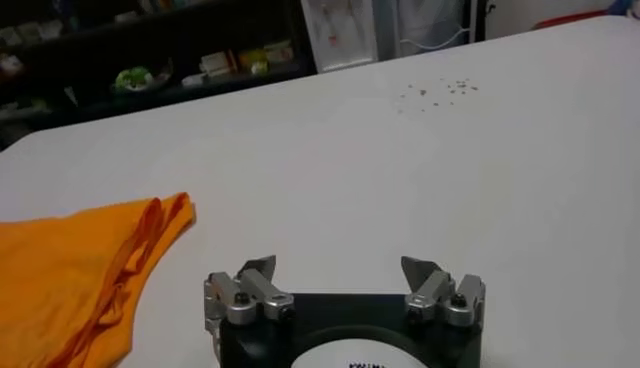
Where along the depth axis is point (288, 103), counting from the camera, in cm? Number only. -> 55.7
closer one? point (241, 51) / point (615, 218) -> point (615, 218)
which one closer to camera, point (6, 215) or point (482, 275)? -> point (482, 275)
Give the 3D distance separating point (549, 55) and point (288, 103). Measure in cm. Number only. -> 40.5
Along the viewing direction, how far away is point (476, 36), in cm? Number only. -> 165.8
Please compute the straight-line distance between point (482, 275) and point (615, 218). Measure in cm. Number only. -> 11.9
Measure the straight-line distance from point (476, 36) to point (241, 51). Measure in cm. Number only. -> 126.3
